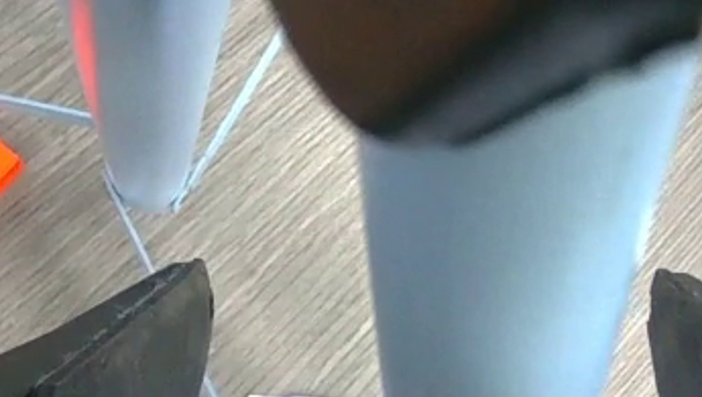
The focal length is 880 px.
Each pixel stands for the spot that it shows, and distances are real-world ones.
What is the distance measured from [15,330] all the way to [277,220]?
0.259 ft

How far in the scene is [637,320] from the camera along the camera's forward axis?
297 mm

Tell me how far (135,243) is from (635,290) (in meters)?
0.166

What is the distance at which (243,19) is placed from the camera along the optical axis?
0.280 meters

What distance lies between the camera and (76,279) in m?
0.261

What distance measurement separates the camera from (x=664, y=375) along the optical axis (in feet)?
0.447

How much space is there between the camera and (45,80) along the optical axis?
0.872ft

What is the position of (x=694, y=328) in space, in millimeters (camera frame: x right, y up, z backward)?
(48, -18, -118)

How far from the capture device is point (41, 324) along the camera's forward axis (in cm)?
25.7

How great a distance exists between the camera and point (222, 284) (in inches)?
10.59

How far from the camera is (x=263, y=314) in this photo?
10.64 inches

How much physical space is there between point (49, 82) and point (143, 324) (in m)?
0.164

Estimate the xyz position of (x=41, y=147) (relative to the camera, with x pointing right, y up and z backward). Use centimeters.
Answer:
(-8.8, 1.5, -26.3)

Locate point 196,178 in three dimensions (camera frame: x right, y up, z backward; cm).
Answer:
(-4.5, 0.6, -27.0)

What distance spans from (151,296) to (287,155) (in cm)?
15.3

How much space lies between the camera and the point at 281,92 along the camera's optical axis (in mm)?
280

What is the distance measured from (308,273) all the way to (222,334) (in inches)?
1.22
